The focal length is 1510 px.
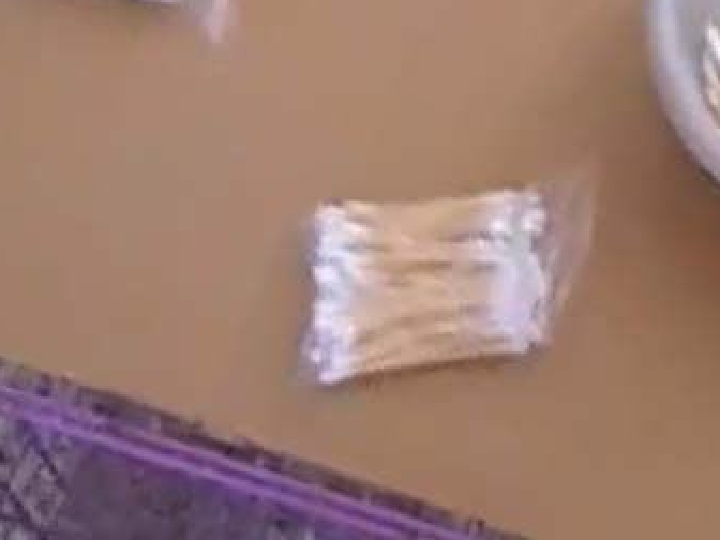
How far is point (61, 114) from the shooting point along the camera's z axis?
66.3 cm

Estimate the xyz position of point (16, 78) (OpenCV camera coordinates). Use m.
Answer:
(-0.145, -0.081, 0.648)

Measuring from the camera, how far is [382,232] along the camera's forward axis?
525 mm

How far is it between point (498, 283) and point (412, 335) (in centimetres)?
3.4

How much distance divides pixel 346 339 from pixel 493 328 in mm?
49

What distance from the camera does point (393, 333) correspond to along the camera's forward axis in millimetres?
506

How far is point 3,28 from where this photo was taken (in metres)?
0.637

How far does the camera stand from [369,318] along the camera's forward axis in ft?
1.662

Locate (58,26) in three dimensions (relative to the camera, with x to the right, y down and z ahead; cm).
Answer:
(-12.7, -10.3, 64.8)

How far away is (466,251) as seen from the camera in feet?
1.669

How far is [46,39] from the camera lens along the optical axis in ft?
2.123

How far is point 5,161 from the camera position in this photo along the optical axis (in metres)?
0.657

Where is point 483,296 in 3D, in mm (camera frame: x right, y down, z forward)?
(41, 9, 497)

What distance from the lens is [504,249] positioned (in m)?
0.503
